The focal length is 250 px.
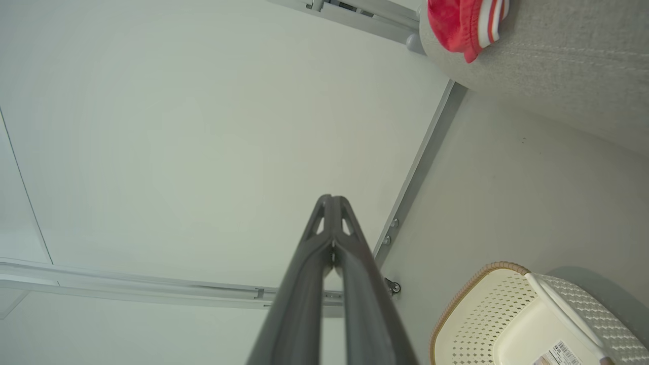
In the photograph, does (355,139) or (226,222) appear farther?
(226,222)

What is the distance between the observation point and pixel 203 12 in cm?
45.4

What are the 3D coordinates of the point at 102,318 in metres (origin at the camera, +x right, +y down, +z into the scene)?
(-0.653, 0.399, 0.692)

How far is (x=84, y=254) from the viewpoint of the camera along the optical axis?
2.202 feet

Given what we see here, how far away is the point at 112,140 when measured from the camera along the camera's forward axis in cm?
53.3

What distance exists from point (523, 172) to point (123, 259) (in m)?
1.004

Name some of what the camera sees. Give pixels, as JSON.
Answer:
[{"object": "seat", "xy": [557, 65]}, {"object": "clothing", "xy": [458, 23]}]

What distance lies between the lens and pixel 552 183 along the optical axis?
1.255 ft

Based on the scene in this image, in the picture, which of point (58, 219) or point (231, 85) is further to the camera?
point (58, 219)

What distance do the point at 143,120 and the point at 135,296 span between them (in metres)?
0.556

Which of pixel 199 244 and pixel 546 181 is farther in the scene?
pixel 199 244

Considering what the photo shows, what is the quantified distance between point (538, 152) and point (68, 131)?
3.024ft

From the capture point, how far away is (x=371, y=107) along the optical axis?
58.3 cm

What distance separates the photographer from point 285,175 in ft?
2.103

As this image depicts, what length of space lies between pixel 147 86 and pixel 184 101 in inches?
2.81

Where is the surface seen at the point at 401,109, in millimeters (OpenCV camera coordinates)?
(183, -174, 591)

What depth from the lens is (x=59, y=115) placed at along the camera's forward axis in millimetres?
489

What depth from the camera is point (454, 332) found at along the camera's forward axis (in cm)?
42.1
